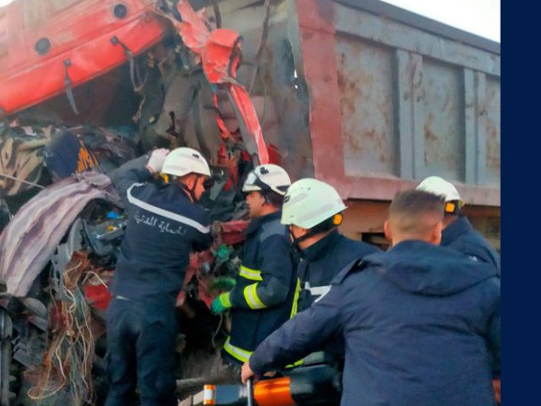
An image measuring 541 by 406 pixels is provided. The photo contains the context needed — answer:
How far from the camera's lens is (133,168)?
3213 mm

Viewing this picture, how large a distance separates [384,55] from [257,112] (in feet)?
2.06

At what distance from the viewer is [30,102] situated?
127 inches

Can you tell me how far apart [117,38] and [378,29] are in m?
1.16

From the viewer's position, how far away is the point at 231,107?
3393 mm

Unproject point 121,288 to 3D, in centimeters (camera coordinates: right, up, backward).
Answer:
(-61, -35, -309)

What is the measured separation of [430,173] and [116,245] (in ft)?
4.78

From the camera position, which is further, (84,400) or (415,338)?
(84,400)

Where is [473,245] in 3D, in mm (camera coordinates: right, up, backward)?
(757, -158, -2961)

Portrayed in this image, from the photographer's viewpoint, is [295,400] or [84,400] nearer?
[295,400]

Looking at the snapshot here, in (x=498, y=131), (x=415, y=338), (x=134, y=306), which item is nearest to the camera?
(x=415, y=338)

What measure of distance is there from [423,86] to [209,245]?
4.07 feet

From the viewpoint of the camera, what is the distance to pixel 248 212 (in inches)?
133

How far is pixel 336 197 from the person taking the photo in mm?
2927

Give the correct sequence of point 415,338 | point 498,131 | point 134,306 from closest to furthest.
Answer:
point 415,338 → point 134,306 → point 498,131

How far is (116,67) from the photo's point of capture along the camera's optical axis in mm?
3314

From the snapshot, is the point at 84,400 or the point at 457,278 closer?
the point at 457,278

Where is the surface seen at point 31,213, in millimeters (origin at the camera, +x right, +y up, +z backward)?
(-992, -44, -3083)

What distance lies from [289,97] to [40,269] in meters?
1.30

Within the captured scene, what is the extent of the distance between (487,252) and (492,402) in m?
0.84

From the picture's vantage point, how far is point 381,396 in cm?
213

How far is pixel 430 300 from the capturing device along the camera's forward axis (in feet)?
6.88

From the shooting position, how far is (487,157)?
3.62 m
